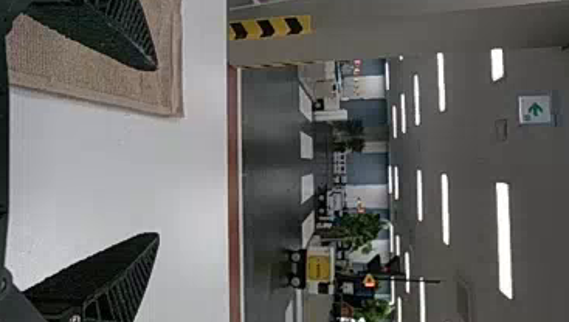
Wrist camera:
- range the surface at 304,231 to the surface at 537,98: 5.05 meters
- depth of the surface at 337,167: 10.50 meters
- the surface at 135,84 distance from lens: 0.38 meters
- estimated 3D distance, the surface at 489,316 to the surface at 296,267: 2.71 meters
- the surface at 489,316 depth: 4.21 meters
